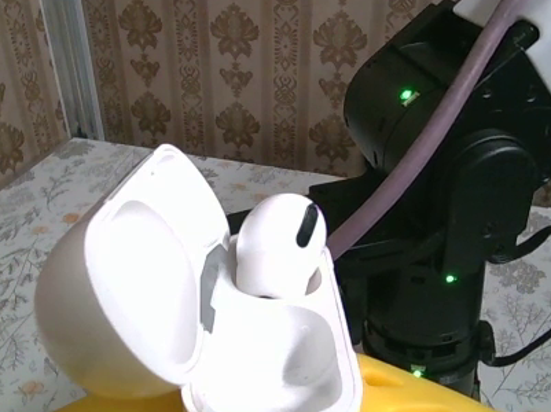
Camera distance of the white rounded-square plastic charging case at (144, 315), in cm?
5.7 cm.
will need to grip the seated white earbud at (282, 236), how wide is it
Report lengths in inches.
0.6 in.
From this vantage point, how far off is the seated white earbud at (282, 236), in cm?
8.6 cm.
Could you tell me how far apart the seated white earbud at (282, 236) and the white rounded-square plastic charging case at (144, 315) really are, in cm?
3.3 cm.
